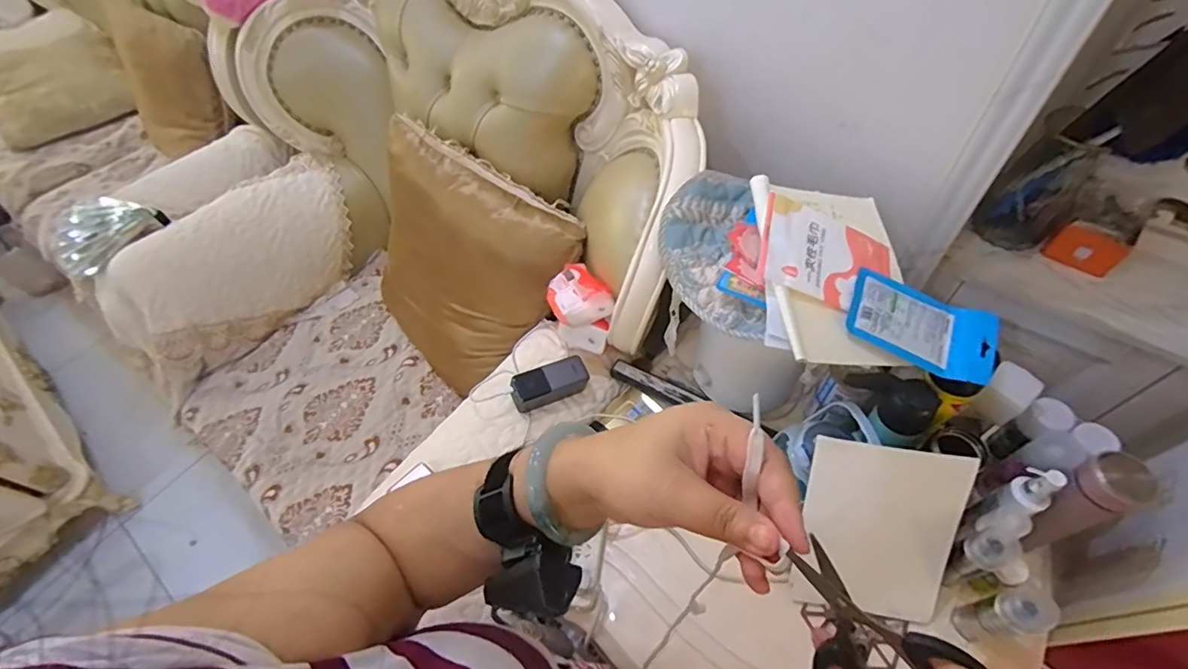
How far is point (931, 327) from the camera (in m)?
0.64
